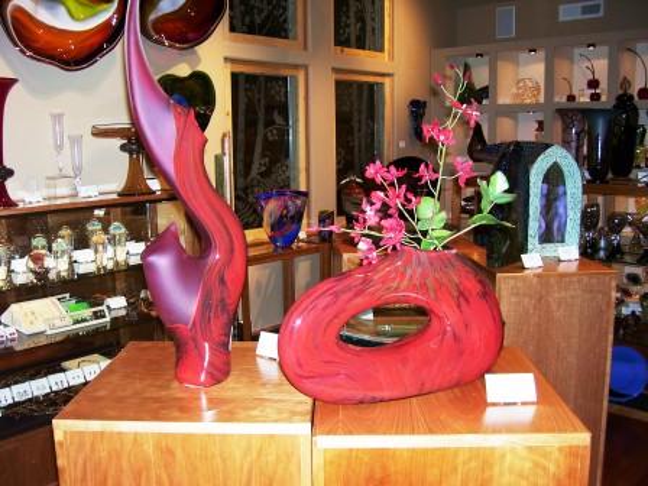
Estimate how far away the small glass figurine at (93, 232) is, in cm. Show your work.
Opposite edges: (93, 217), (96, 244)
Real span ≈ 11.1 cm
Apparent span = √((96 - 93)² + (244 - 217)²) = 27 px
Focal length ≈ 640 px
Distance from the camera = focal length · real span / apparent span = 640 · 11.1 / 27 = 263.1 cm
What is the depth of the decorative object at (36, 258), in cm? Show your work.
Opposite edges: (37, 233), (38, 282)
Real span ≈ 18.6 cm
Apparent span = √((38 - 37)² + (282 - 233)²) = 49 px
Distance from the camera = focal length · real span / apparent span = 640 · 18.6 / 49 = 242.9 cm
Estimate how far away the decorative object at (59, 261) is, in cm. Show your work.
Opposite edges: (60, 237), (60, 279)
Real span ≈ 15.8 cm
Apparent span = 279 - 237 = 42 px
Distance from the camera = focal length · real span / apparent span = 640 · 15.8 / 42 = 240.8 cm
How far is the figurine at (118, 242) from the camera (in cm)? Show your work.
Opposite edges: (117, 221), (120, 268)
Real span ≈ 20.7 cm
Apparent span = √((120 - 117)² + (268 - 221)²) = 47 px
Distance from the camera = focal length · real span / apparent span = 640 · 20.7 / 47 = 281.9 cm
